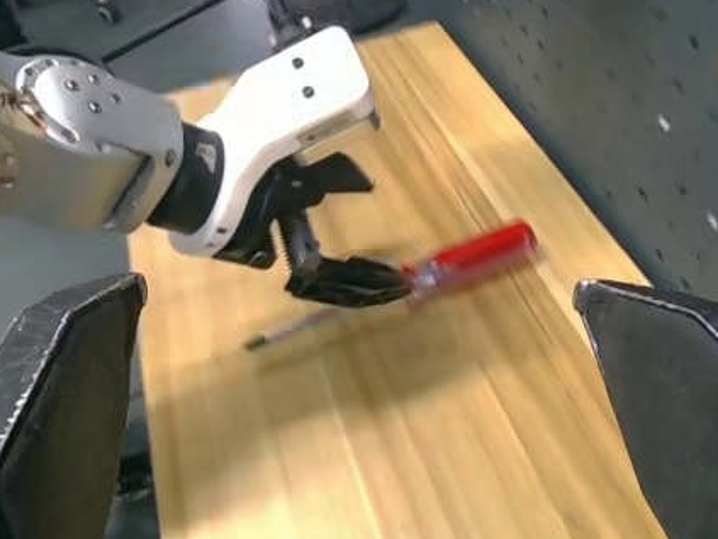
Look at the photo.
Q: Do you think point 224,339 or point 80,111 is closer to the camera?
A: point 80,111
Q: how far between point 381,175 and point 435,139
I need it in millimetres.
A: 54
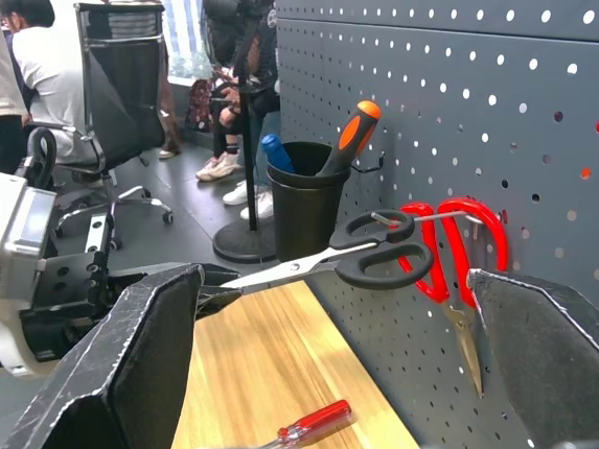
Q: Do you think point 216,428 or point 567,267 is closer to the camera?
A: point 567,267
Q: how far between point 417,50 and point 423,340
I need it in millimetres.
A: 263
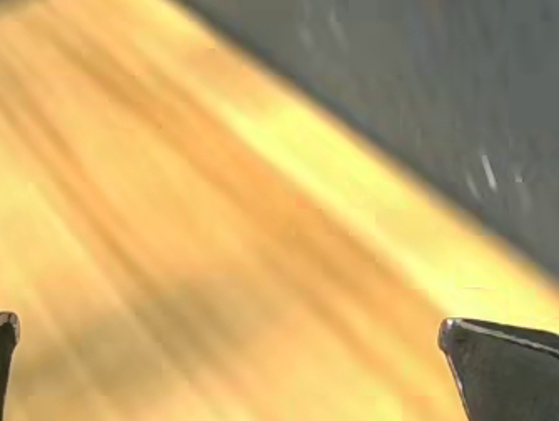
Q: how far between point 501,266 and point 221,278
I need it in millimetres.
A: 156
